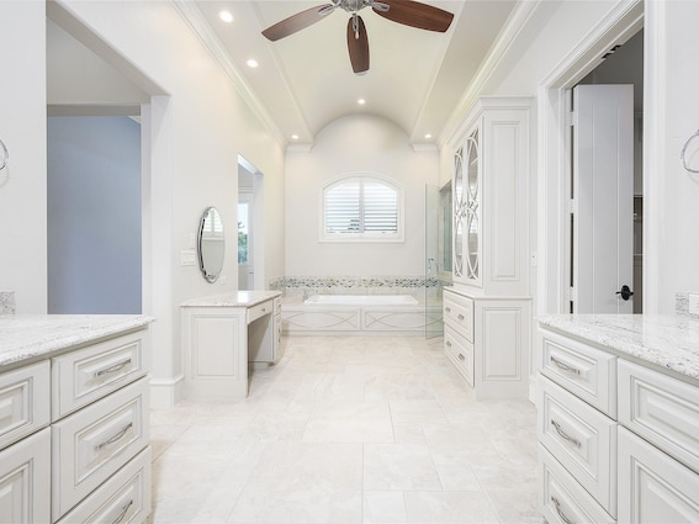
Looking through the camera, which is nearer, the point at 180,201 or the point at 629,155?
the point at 629,155

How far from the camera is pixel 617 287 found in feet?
7.11

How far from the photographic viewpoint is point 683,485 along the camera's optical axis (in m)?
0.72

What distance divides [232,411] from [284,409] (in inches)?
14.6

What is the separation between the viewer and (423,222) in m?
5.62

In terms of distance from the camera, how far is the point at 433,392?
2740 millimetres

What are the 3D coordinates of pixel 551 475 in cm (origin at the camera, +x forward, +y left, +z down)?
(124, -76, 80)

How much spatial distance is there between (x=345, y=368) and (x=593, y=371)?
102 inches

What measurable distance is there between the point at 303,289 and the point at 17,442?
16.0 feet

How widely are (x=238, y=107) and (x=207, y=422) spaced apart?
3.08 meters

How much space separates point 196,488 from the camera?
1.63 m

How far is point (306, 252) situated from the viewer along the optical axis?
5.75m

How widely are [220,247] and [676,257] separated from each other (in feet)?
10.6

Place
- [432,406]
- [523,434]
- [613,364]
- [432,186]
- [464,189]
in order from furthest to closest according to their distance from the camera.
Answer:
[432,186] → [464,189] → [432,406] → [523,434] → [613,364]

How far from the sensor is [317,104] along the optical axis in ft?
15.7

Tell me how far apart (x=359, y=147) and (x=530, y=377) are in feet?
14.3

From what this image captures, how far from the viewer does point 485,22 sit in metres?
2.60

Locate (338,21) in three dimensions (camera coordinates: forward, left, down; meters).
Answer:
(3.08, 0.09, -2.18)

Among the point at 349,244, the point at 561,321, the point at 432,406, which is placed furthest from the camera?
the point at 349,244

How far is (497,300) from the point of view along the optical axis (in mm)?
2629

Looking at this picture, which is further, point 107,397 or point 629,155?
point 629,155

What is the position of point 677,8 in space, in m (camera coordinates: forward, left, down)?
(1.33, -1.34, -1.03)

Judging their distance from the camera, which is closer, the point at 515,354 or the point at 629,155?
the point at 629,155
